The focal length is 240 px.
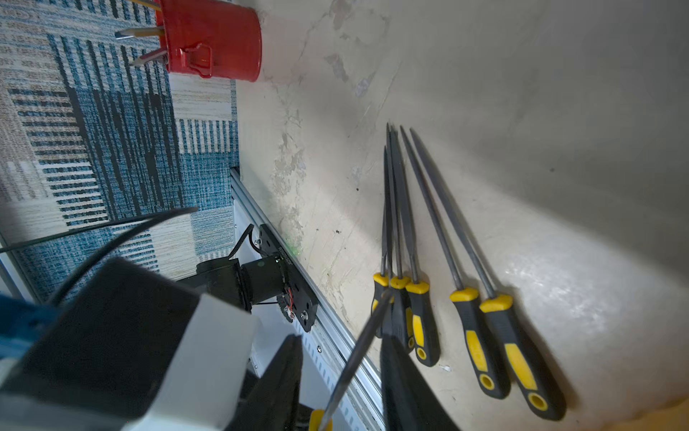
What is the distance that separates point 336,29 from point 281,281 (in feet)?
1.083

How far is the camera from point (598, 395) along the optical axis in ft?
0.394

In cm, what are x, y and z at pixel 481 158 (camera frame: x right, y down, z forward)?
(8.4, -3.1, 14.4)

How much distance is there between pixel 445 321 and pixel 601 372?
0.083 m

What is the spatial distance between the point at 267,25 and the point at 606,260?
401 mm

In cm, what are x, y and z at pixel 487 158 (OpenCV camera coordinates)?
(8.6, -3.0, 14.1)

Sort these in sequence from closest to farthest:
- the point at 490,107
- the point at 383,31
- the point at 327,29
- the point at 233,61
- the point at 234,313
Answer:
the point at 234,313, the point at 490,107, the point at 383,31, the point at 327,29, the point at 233,61

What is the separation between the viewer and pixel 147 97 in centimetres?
45.6

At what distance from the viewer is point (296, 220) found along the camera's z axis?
362mm

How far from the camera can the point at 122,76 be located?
0.425 m

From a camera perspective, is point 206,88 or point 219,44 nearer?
point 219,44

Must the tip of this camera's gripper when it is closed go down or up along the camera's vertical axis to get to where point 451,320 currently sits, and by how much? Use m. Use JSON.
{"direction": "down", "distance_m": 0.024}

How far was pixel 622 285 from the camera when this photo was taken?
10.7cm

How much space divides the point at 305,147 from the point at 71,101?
430mm

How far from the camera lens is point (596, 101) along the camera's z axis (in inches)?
4.08

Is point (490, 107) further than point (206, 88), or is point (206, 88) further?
point (206, 88)

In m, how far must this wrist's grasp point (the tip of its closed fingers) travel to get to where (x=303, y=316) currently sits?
0.298

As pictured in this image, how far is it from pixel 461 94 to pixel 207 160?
57.6 cm

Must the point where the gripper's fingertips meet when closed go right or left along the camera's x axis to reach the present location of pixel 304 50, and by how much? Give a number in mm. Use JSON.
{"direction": "left", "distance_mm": 42}

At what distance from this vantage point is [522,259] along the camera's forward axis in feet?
0.447

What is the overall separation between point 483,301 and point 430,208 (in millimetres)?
66

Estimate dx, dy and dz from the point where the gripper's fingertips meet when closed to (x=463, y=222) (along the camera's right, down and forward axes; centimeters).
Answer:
(8.1, -4.5, 6.4)

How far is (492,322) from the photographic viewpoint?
0.475ft

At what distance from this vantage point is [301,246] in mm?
366

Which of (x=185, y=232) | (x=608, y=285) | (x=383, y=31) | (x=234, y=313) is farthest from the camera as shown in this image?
(x=185, y=232)

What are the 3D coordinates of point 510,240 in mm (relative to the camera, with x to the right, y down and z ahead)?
(98, 15, 139)
